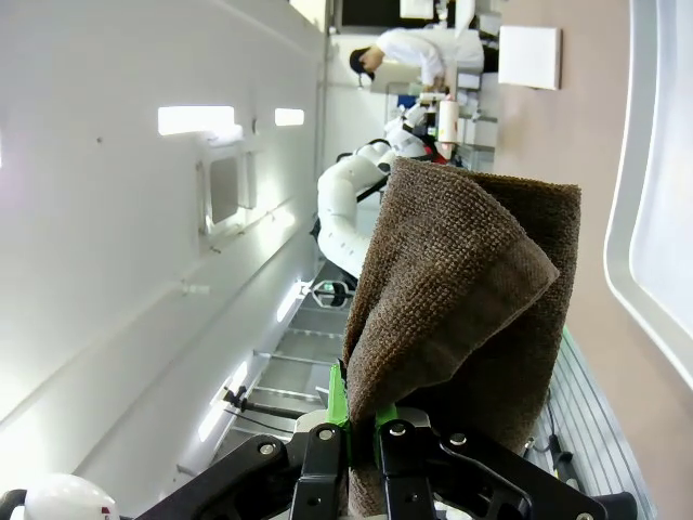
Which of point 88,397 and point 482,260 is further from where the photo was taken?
point 88,397

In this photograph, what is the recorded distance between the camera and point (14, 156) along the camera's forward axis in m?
1.224

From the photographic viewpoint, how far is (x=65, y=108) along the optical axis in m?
1.465

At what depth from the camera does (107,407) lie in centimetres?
190.0

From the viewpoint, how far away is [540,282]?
104 mm

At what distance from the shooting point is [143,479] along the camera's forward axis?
7.148ft

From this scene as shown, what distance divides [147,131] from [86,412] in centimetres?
168.1

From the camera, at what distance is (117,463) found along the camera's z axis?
194.2 cm

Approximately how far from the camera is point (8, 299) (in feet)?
4.144

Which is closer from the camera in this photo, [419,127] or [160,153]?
[419,127]

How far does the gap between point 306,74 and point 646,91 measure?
5.052 metres

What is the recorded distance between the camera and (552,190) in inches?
4.38

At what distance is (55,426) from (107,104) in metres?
1.714

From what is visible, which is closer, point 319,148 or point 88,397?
point 88,397

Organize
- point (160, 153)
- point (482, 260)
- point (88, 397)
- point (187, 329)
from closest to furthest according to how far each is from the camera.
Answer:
point (482, 260)
point (88, 397)
point (160, 153)
point (187, 329)

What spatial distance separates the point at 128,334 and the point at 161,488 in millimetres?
1251

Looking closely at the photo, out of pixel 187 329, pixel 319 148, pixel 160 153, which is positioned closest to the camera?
pixel 160 153

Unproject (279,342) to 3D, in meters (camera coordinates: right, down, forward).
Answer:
(-0.817, 0.916, 4.745)

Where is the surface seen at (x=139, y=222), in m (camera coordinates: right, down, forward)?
(-1.253, -0.274, 2.158)

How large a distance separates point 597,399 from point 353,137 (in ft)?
17.725

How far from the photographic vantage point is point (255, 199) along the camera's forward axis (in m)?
3.733

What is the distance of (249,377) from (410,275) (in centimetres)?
400.6

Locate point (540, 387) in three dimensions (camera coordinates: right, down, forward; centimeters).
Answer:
(6.9, 4.2, 12.5)
